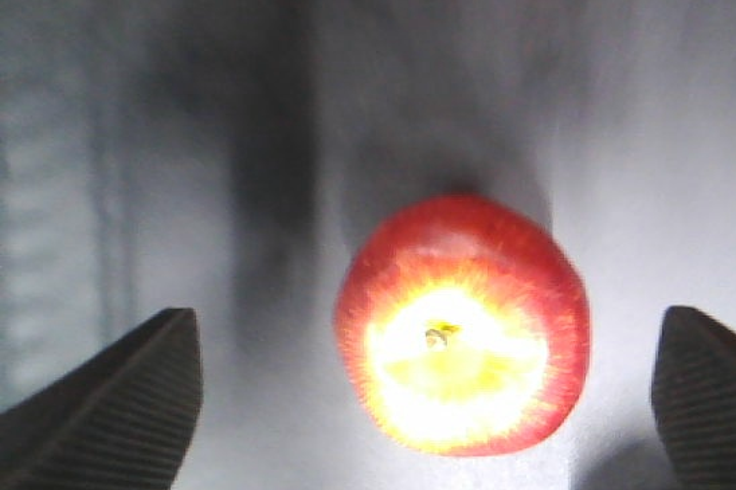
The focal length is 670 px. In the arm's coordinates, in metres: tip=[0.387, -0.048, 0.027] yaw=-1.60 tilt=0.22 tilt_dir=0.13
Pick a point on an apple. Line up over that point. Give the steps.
Apple: pixel (460, 322)
Going straight down, the gripper lands at: (441, 283)
Error right in the image ~ 0.005 m
Error up in the image ~ -0.009 m
Image right, in the arm's axes = (cos(yaw), sin(yaw)) = (cos(-1.60), sin(-1.60)) = (-0.029, -1.000)
Image up, in the arm's axes = (-sin(yaw), cos(yaw)) = (1.000, -0.029)
Move = error right * image right + error up * image up = 0.005 * (-0.029, -1.000) + (-0.009) * (1.000, -0.029) = (-0.009, -0.005) m
Target = tip + move = (0.387, -0.048) + (-0.009, -0.005) = (0.378, -0.053) m
Length of the move = sqrt((-0.009)**2 + (-0.005)**2) = 0.010 m
Lined up to begin with (within 0.02 m)? 0.010 < 0.02, so yes
